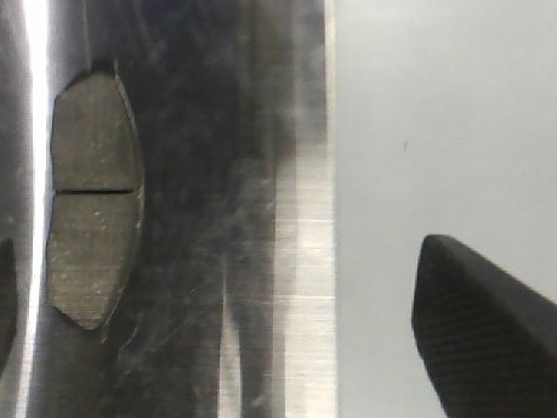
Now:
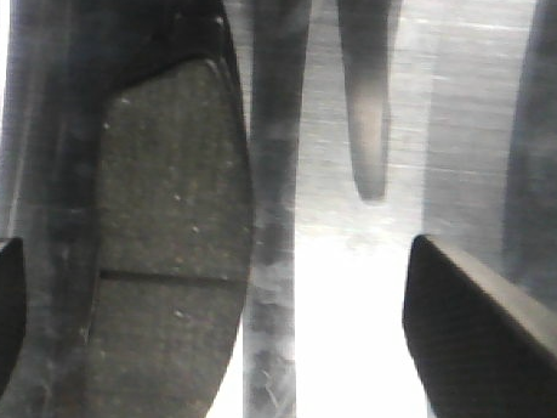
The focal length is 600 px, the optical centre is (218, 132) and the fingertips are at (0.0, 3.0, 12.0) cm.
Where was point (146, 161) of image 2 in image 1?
[75, 126]
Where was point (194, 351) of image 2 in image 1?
[106, 236]
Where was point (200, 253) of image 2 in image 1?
[106, 175]
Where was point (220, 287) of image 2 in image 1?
[118, 195]
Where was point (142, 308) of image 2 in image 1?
[76, 211]
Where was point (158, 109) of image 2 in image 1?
[80, 99]
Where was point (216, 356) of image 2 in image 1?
[119, 239]
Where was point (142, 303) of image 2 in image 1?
[76, 208]
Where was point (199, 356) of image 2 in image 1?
[109, 239]
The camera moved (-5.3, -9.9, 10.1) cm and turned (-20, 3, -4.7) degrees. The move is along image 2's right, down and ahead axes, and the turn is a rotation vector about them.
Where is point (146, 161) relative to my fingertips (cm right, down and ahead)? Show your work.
Same point in image 1: (75, 126)
Lens distortion: small
With the camera's turn undone = (75, 126) rotated by (20, -3, 4.7) degrees = (40, -109)
Disparity in y = -109 − 161 = -270 px
Pixels from centre = -109 − 132 = -241 px
Depth = (focal length × move down − pixels from centre × move ahead) ÷ disparity = (600 × (-9.9) − (-241) × 10.1) ÷ (-270) = (-5940 − (-2434.1)) ÷ (-270) = -3505.9 ÷ (-270) = 13.0 cm
Right of the camera = (x − centre x) × depth ÷ focal length = (146 − 218) × 13.0 ÷ 600 = -1.6 cm
Down from the camera = (y − centre y) × depth ÷ focal length = (161 − 132) × 13.0 ÷ 600 = 0.6 cm
From the fingertips = (right, down, depth) − fingertips = (-1.6, 0.6, 13.0) − (0.0, 3.0, 12.0) = (-1.6, -2.4, 1.0) cm
Would closing now pinch that exact spot? no
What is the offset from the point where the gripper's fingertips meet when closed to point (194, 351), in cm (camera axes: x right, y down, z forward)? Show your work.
Same point in image 1: (106, 236)
Lens distortion: small
With the camera's turn undone = (106, 236) rotated by (20, -3, 4.7) degrees = (73, 13)
Disparity in y = 13 − 351 = -338 px
Pixels from centre = 13 − 132 = -119 px
Depth = (focal length × move down − pixels from centre × move ahead) ÷ disparity = (600 × (-9.9) − (-119) × 10.1) ÷ (-338) = (-5940 − (-1201.9)) ÷ (-338) = -4738.1 ÷ (-338) = 14.0 cm
Right of the camera = (x − centre x) × depth ÷ focal length = (194 − 218) × 14.0 ÷ 600 = -0.6 cm
Down from the camera = (y − centre y) × depth ÷ focal length = (351 − 132) × 14.0 ÷ 600 = 5.1 cm
From the fingertips = (right, down, depth) − fingertips = (-0.6, 5.1, 14.0) − (0.0, 3.0, 12.0) = (-0.6, 2.1, 2.0) cm
Would closing now pinch that exact spot? no
